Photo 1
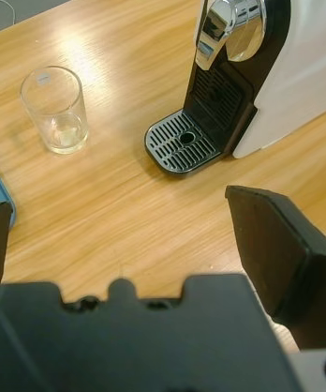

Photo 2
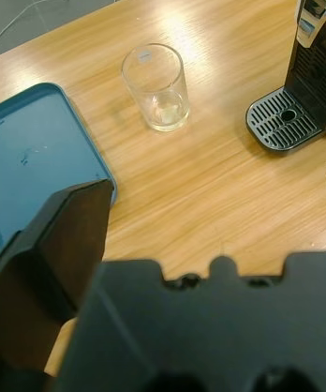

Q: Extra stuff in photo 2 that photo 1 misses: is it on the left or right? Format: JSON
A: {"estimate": "left"}
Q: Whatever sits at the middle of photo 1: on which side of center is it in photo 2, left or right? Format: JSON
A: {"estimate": "right"}
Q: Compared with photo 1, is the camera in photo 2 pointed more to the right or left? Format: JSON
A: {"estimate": "left"}
